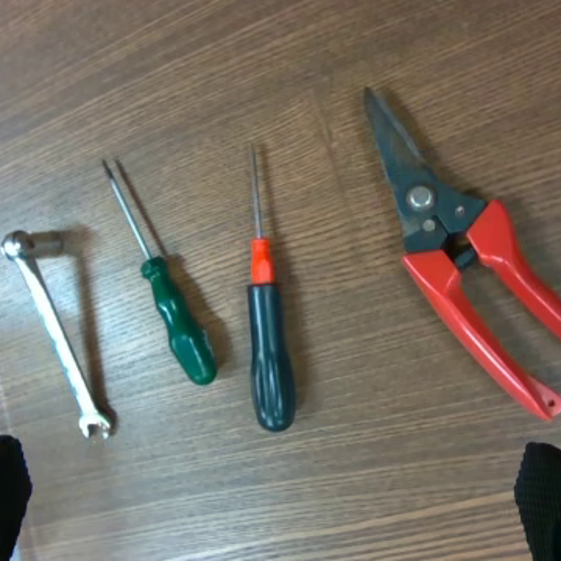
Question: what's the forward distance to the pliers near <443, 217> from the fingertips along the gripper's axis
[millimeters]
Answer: 154 millimeters.

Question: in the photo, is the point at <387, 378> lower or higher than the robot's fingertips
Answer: Higher.

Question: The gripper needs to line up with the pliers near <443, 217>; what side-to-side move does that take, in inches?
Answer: Right: 3.1 inches.

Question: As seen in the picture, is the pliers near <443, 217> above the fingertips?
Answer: Yes.

